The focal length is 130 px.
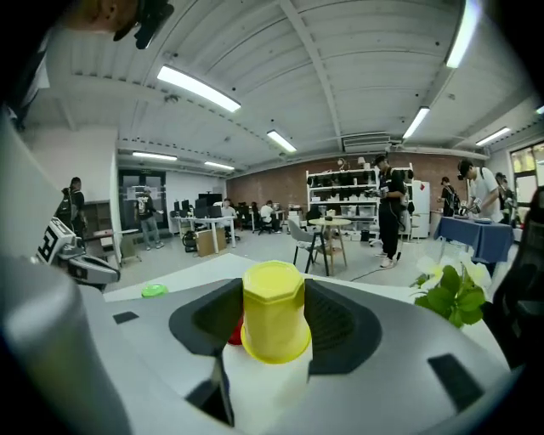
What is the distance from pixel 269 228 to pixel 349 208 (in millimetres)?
2716

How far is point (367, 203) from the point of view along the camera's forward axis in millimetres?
3058

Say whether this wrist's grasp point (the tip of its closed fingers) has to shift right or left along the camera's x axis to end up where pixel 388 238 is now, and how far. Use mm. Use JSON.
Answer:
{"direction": "right", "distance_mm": 1746}

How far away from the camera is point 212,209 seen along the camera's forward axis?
260.4 centimetres

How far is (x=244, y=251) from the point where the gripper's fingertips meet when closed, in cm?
277.3

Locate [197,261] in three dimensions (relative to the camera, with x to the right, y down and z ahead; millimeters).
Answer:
(-1436, 854, 2210)

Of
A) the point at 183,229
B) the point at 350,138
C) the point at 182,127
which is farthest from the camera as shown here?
the point at 183,229

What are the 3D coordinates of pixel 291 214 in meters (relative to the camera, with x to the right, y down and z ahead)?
(0.669, -0.084, 4.312)

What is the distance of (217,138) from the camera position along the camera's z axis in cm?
303.0

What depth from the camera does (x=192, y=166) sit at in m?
4.228

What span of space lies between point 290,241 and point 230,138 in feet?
10.634

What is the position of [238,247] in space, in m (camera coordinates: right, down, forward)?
(-0.815, 0.741, 3.009)

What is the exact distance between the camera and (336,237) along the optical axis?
3.108m

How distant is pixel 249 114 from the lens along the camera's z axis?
220.6cm

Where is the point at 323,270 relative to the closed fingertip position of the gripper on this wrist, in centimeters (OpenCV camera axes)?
(75.5, 73.1, 162.3)

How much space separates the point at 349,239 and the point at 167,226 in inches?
250.76

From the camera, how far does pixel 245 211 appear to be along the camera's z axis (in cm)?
495.2

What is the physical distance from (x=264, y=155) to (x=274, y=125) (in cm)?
183.4

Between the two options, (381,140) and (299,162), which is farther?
(299,162)

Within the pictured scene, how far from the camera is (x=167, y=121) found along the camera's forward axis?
1.869 metres

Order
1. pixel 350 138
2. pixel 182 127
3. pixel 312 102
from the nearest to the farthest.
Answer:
1. pixel 312 102
2. pixel 182 127
3. pixel 350 138

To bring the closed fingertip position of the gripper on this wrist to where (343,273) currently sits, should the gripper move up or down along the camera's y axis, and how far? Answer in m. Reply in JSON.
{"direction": "down", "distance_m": 0.746}

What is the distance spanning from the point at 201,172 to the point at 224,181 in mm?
1285

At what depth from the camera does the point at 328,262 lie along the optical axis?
1.972 metres

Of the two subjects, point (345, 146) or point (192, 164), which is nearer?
point (345, 146)

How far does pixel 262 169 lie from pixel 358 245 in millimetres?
4451

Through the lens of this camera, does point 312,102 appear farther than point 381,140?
No
